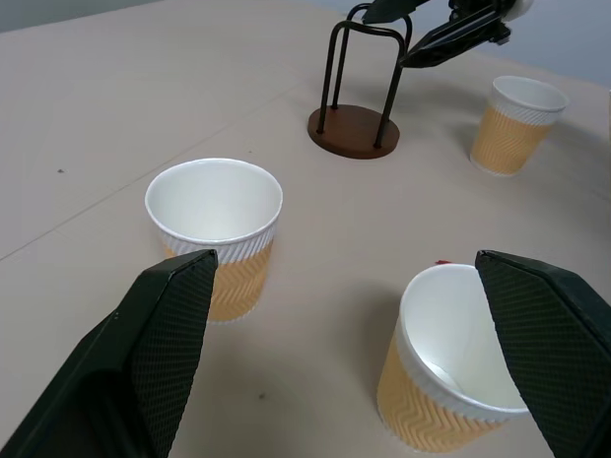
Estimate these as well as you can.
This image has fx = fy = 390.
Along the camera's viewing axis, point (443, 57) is 0.330 metres out.
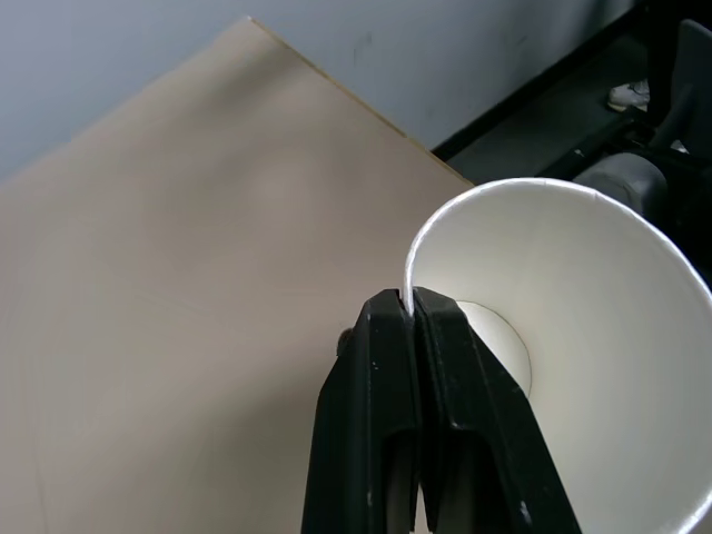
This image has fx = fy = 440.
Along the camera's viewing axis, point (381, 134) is 0.381 metres out.
